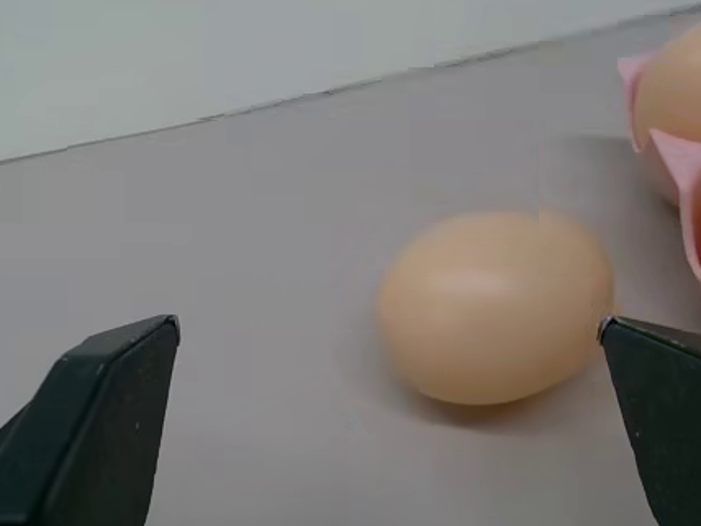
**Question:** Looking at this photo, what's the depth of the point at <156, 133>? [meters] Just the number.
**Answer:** 0.215

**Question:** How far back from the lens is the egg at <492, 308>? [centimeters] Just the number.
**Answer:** 11.2

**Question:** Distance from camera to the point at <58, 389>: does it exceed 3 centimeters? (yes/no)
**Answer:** Yes

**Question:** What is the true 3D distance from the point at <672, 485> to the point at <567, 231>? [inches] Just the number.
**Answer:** 2.0

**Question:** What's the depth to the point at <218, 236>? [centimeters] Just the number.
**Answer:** 17.4

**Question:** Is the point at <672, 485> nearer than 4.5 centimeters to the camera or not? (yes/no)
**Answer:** No

